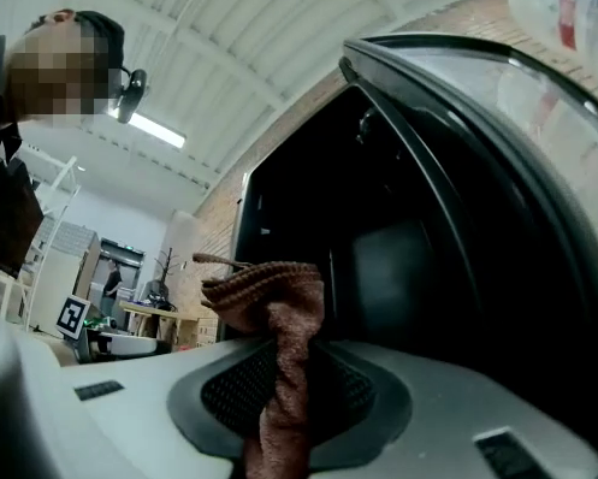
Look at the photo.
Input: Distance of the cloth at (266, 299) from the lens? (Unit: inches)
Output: From where the picture was taken, the cloth at (266, 299) is about 4 inches away.
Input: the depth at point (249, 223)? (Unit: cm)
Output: The estimated depth of point (249, 223) from the camera is 38 centimetres.
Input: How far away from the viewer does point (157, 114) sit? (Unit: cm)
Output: Point (157, 114) sits 160 centimetres from the camera.
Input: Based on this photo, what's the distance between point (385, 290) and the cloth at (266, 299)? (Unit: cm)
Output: In the real scene, point (385, 290) and the cloth at (266, 299) are separated by 40 centimetres, point to point.
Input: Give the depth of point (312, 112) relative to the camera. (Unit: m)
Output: In camera coordinates, point (312, 112) has a depth of 0.32 metres.
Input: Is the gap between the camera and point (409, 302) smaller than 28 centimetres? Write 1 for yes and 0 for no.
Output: 0
